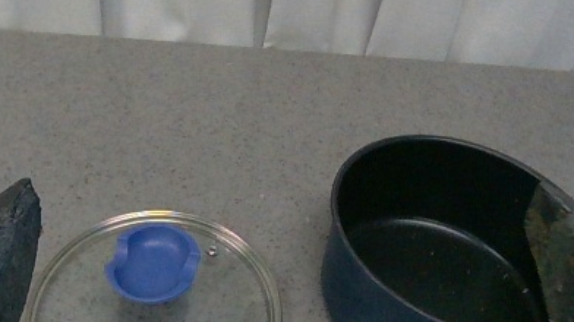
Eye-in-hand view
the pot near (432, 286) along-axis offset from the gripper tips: 21.8 cm
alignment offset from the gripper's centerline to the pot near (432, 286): 14.2 cm right, 26.6 cm down
